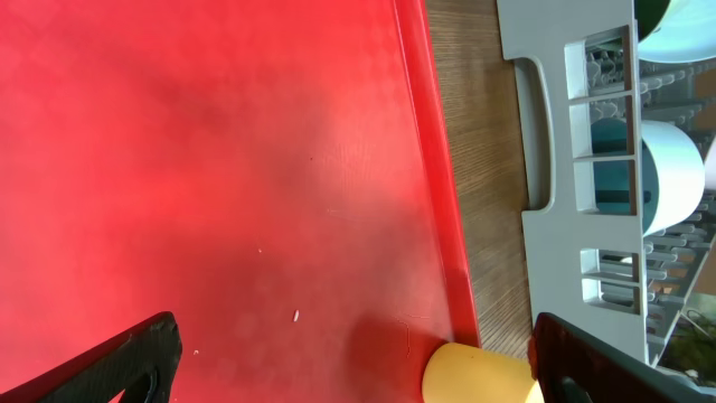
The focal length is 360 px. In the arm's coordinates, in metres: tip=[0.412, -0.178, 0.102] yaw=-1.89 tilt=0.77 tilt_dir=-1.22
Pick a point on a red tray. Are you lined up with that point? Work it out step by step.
Red tray: at (227, 186)
Where the gripper would land, going straight down: (222, 265)
Error right in the image ~ 0.003 m
Error up in the image ~ 0.040 m
Image right, in the arm's axes = (cos(yaw), sin(yaw)) = (cos(-1.89), sin(-1.89)) = (-0.314, -0.949)
Image up, in the arm's axes = (-sin(yaw), cos(yaw)) = (0.949, -0.314)
Move = error right * image right + error up * image up = 0.003 * (-0.314, -0.949) + 0.040 * (0.949, -0.314) = (0.037, -0.015) m
New position = tip + move = (0.412, -0.178) + (0.037, -0.015) = (0.449, -0.193) m
Length of the move = sqrt(0.037**2 + (-0.015)**2) = 0.040 m
Lined up (within 0.02 m)? 0.040 >= 0.02, so no
